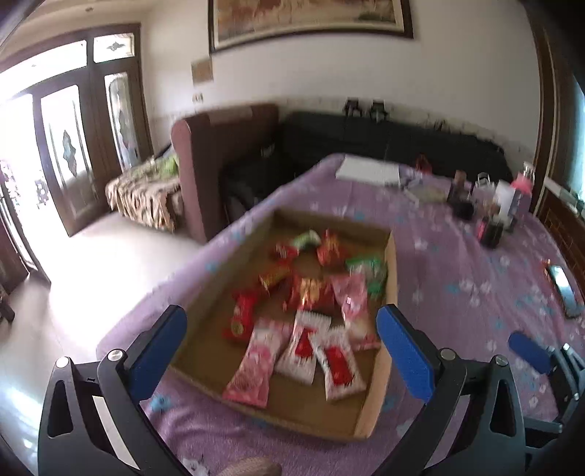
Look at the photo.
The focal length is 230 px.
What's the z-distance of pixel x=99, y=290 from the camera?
118.7 cm.
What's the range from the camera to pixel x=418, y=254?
32.7 cm.
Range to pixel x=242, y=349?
21.1 cm.
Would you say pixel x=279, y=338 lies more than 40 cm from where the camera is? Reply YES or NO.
NO.
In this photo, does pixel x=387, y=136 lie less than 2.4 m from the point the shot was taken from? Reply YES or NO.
YES.
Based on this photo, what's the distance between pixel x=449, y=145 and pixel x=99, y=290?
263.8 cm.
